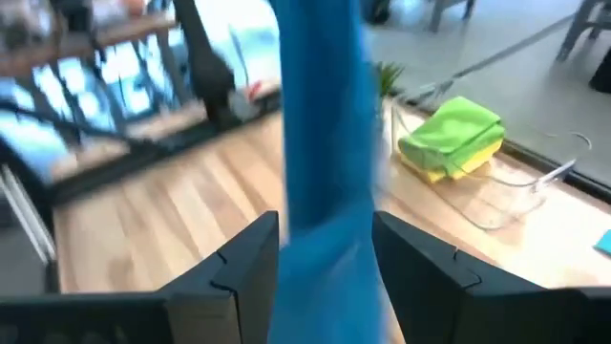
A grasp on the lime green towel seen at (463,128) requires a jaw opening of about 3.9 in.
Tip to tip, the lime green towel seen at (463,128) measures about 6.0 in.
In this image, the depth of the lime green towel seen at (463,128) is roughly 20.0 in.
